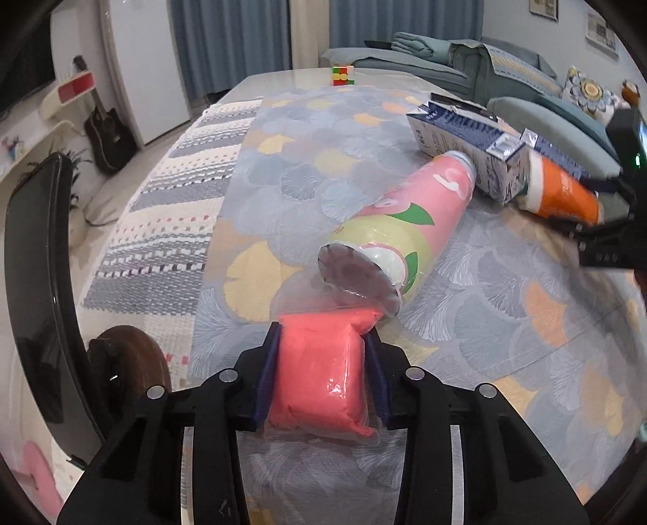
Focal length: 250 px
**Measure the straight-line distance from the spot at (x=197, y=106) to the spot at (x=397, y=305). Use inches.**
94.5 inches

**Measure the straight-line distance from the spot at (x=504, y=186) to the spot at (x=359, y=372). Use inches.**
7.5 inches

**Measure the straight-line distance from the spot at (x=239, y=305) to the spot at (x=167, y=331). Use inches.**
2.1 inches

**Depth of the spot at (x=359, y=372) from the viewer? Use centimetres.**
9.2 centimetres

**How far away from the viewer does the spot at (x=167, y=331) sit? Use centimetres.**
13.0 centimetres

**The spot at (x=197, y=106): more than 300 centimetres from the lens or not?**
no

